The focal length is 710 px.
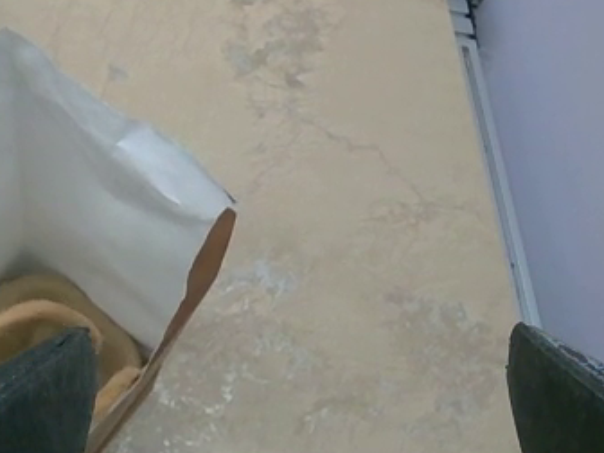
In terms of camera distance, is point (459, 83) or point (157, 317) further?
point (459, 83)

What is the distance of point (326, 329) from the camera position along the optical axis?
0.544m

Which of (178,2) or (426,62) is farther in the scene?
(426,62)

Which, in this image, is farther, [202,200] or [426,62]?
[426,62]

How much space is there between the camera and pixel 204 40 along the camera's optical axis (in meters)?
0.636

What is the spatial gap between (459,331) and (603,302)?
12.4cm

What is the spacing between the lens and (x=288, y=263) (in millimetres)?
560

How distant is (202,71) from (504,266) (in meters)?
0.315

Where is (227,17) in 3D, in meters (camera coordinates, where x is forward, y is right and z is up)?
(0.657, -0.068, 0.191)

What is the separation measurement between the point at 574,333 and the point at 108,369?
0.404 meters

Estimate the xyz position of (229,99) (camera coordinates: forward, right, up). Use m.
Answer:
(0.615, -0.063, 0.109)

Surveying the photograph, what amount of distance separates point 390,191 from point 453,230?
0.066 meters

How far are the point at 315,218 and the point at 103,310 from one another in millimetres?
218

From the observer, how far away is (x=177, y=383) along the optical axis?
1.608 ft

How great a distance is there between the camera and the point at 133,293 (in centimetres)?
37.2

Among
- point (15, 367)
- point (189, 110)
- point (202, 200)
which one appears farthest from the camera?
point (189, 110)

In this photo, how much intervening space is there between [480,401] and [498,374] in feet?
0.099

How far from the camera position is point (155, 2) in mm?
639

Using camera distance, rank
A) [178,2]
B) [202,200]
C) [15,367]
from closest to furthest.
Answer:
[15,367]
[202,200]
[178,2]

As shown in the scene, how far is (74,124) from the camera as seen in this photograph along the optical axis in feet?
0.920

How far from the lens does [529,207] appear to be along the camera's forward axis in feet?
2.258

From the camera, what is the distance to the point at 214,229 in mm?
253

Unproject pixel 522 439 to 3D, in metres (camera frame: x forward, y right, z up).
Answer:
(0.136, 0.043, -0.042)
